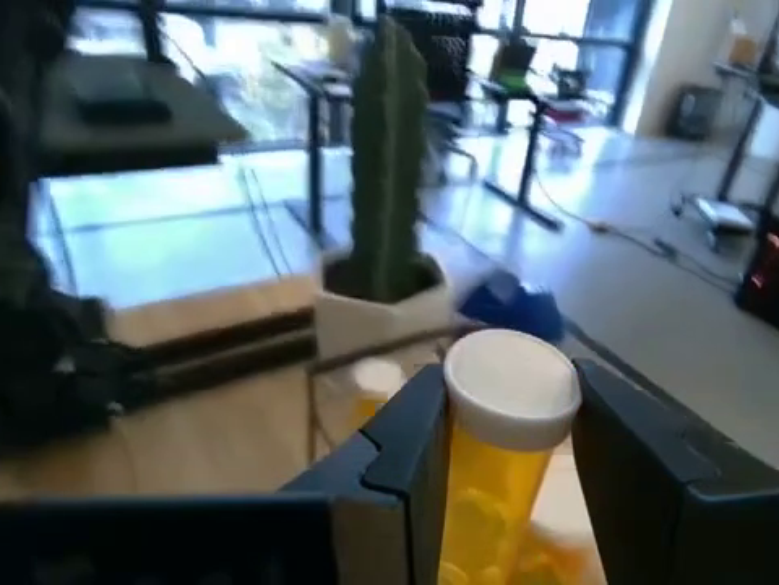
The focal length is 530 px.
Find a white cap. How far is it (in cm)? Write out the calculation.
Location: (512, 382)
Edge pixels: (445, 368), (575, 411)
Size in the image = sqrt((575 - 445)^2 + (411 - 368)^2) = 137 px
True size: about 2.3 cm
Depth = focal length * true size / size in the image = 530 * 2.3 / 137 = 8.9 cm
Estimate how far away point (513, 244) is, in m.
2.905
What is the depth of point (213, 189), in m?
3.041
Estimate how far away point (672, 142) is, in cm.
518.0
